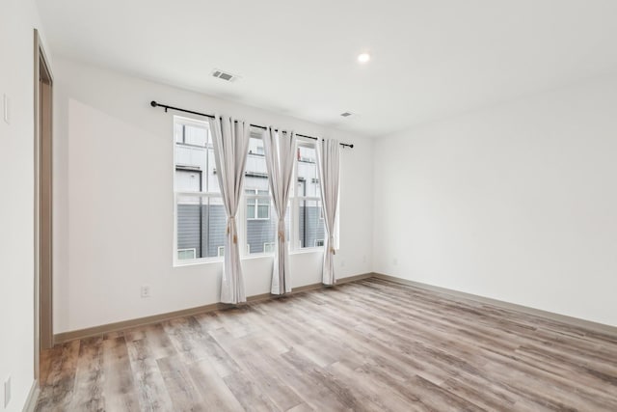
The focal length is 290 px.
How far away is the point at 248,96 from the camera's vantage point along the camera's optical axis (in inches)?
149

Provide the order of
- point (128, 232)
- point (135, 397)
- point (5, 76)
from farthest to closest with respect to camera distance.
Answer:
point (128, 232) → point (135, 397) → point (5, 76)

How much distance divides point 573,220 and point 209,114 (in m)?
4.54

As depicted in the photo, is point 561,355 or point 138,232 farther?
point 138,232

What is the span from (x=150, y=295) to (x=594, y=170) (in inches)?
203

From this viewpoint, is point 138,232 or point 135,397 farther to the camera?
point 138,232

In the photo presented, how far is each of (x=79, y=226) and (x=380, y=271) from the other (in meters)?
4.67

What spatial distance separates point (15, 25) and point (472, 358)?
3.97 meters

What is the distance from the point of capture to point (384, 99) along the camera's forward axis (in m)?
3.86

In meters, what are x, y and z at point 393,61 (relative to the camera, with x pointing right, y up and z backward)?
(0.84, 1.43, -2.88)

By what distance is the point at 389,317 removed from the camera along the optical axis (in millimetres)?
3525

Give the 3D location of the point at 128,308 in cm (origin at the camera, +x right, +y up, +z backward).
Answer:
(-193, -110, -314)

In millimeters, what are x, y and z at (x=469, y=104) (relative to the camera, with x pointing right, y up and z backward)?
(2224, 1394, -4027)

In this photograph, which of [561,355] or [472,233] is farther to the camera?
[472,233]

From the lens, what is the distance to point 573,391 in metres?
2.09

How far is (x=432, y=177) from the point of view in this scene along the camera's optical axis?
4801 millimetres

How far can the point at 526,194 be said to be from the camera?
3.74 m

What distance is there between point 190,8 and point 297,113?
2348mm

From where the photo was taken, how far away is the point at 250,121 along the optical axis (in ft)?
13.5

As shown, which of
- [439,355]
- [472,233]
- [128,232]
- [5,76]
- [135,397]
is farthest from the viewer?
[472,233]

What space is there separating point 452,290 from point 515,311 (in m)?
0.84

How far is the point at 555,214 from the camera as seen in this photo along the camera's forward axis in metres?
3.50

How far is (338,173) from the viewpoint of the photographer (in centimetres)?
509
